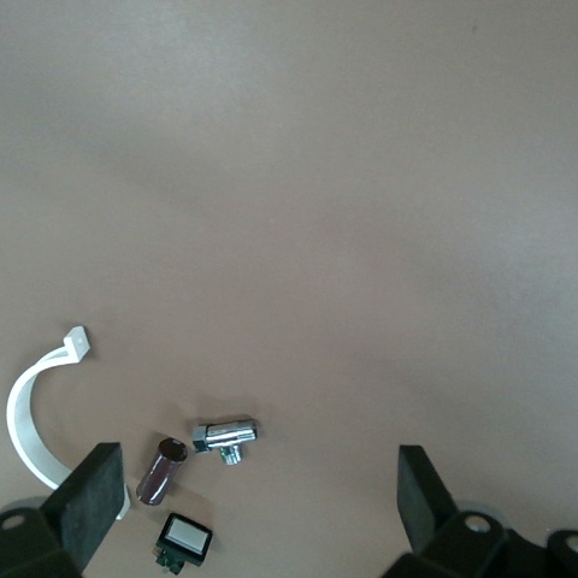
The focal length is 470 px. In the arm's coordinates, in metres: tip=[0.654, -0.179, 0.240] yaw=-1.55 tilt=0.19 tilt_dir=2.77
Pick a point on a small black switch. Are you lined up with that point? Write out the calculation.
Small black switch: pixel (183, 542)
Where the gripper would land: (298, 291)
Gap right in the image ≈ -0.117 m
Gap up in the image ≈ -0.255 m
Image right, in the arm's axes = (cos(yaw), sin(yaw)) = (cos(-1.55), sin(-1.55)) = (0.021, -1.000)
Image up, in the arm's axes = (-sin(yaw), cos(yaw)) = (1.000, 0.021)
Move = gap right × image right + gap up × image up = -0.117 × (0.021, -1.000) + (-0.255) × (1.000, 0.021) = (-0.257, 0.112) m
New position = tip + move = (0.654, -0.179) + (-0.257, 0.112) = (0.397, -0.067) m
Length of the move = √((-0.257)² + 0.112²) = 0.280 m
Lined up (within 0.02 m)? 0.280 ≥ 0.02, so no
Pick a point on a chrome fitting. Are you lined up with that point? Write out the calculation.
Chrome fitting: pixel (225, 435)
Where the gripper would land: (298, 291)
Gap right in the image ≈ -0.068 m
Gap up in the image ≈ -0.134 m
Image right, in the arm's axes = (cos(yaw), sin(yaw)) = (cos(-1.55), sin(-1.55)) = (0.021, -1.000)
Image up, in the arm's axes = (-sin(yaw), cos(yaw)) = (1.000, 0.021)
Move = gap right × image right + gap up × image up = -0.068 × (0.021, -1.000) + (-0.134) × (1.000, 0.021) = (-0.135, 0.065) m
New position = tip + move = (0.654, -0.179) + (-0.135, 0.065) = (0.519, -0.114) m
Length of the move = √((-0.135)² + 0.065²) = 0.150 m
Lined up (within 0.02 m)? 0.150 ≥ 0.02, so no
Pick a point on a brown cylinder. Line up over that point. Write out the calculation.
Brown cylinder: pixel (159, 469)
Where the gripper would land: (298, 291)
Gap right in the image ≈ -0.133 m
Gap up in the image ≈ -0.167 m
Image right, in the arm's axes = (cos(yaw), sin(yaw)) = (cos(-1.55), sin(-1.55)) = (0.021, -1.000)
Image up, in the arm's axes = (-sin(yaw), cos(yaw)) = (1.000, 0.021)
Move = gap right × image right + gap up × image up = -0.133 × (0.021, -1.000) + (-0.167) × (1.000, 0.021) = (-0.170, 0.129) m
New position = tip + move = (0.654, -0.179) + (-0.170, 0.129) = (0.484, -0.050) m
Length of the move = √((-0.170)² + 0.129²) = 0.213 m
Lined up before moving (within 0.02 m)? 0.213 ≥ 0.02, so no
